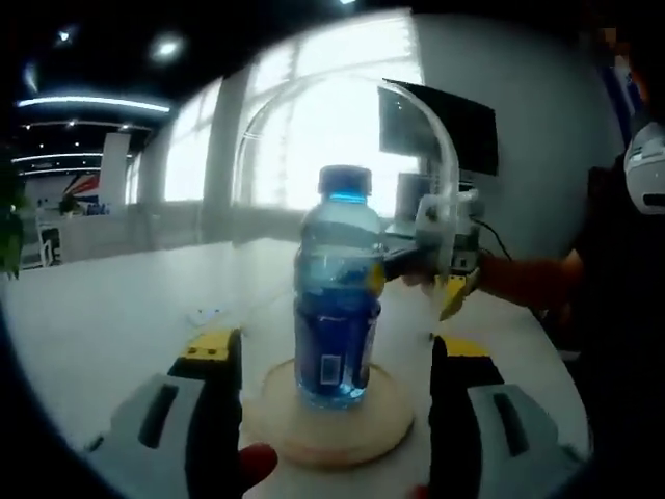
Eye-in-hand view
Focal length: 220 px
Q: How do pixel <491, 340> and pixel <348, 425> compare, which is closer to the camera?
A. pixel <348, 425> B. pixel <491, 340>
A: A.
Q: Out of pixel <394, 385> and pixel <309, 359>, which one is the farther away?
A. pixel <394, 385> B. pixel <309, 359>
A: A.
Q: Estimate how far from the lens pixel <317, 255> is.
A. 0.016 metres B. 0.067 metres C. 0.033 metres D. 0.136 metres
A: D.
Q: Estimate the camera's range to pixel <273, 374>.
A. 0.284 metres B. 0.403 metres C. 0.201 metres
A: C.
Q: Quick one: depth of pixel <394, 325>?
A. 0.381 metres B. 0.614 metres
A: A.
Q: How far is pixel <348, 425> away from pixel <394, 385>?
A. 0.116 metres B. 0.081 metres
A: B.
